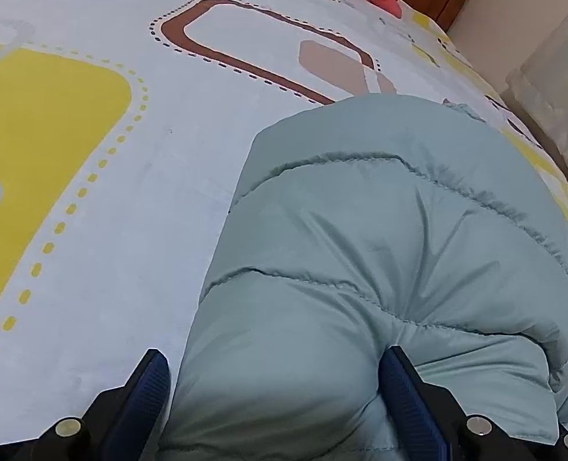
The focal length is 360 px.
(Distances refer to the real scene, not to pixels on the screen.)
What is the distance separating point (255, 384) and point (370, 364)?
3.7cm

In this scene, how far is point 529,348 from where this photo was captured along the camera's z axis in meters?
0.105

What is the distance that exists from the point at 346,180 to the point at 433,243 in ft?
0.129

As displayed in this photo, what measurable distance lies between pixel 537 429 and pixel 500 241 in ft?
0.236

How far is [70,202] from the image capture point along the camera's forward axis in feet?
0.446

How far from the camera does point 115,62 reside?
8.35 inches

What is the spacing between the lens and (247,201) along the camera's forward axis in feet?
0.477

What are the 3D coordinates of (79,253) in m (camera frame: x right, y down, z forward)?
(-0.080, 0.007, 0.125)

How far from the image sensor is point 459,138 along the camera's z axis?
0.147 m

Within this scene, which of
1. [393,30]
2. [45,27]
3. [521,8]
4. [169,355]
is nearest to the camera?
[169,355]

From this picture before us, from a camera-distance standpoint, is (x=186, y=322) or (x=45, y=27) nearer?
(x=186, y=322)

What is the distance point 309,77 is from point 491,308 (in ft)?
0.902

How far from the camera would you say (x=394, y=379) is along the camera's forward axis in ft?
0.314

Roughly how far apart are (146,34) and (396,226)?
26.2 cm

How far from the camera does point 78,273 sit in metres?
0.120

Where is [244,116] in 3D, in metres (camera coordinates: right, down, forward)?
(-0.026, -0.076, 0.229)

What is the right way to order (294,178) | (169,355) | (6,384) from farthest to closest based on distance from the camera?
(294,178)
(169,355)
(6,384)

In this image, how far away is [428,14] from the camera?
140.3 centimetres

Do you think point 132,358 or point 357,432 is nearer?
point 357,432

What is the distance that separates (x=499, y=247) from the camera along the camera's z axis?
0.393ft

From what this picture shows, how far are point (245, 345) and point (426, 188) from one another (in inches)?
3.45

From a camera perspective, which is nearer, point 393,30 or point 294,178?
point 294,178

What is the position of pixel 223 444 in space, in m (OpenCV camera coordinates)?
(-0.016, 0.057, 0.083)
